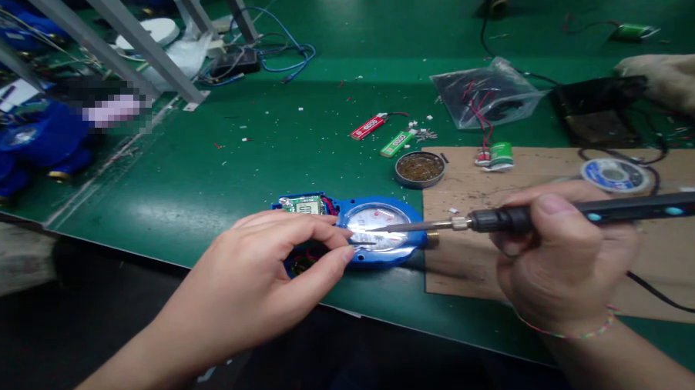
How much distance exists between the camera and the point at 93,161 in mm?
466

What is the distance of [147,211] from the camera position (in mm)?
378

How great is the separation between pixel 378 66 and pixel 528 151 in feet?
1.275

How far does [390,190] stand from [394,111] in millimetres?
220

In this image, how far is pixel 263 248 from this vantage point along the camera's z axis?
0.419ft

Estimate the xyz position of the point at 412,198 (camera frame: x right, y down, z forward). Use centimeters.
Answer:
(9.1, 0.8, 35.2)

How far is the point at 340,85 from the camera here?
521 millimetres

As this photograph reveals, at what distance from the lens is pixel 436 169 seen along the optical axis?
35.1 cm

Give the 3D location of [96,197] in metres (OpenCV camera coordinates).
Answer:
(-0.475, 0.006, 0.409)

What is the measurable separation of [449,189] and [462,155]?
0.085m

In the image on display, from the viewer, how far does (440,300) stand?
0.902 ft

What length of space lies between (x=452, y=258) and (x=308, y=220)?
0.222 meters

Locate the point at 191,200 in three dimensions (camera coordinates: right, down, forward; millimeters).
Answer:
(-265, 11, 383)

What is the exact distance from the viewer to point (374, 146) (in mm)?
416

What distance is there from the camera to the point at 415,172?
0.353 metres

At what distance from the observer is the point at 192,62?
610 millimetres
